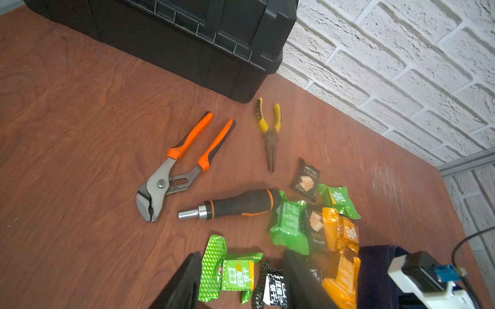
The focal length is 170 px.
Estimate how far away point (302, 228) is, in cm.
28.4
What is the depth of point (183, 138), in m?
0.27
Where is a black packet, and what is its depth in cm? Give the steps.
Location: (305, 185)
Endpoints: (296, 176), (318, 183)
Size in pixels = √((318 − 296)² + (183 − 176)²) = 23 px
Actual size ≈ 4.7 cm
Distance from the camera = focal length × actual size / size in pixels = 170 × 4.7 / 23 = 34.7 cm
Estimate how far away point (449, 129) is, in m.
0.52
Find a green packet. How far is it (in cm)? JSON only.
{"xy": [336, 195], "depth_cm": 33.7}
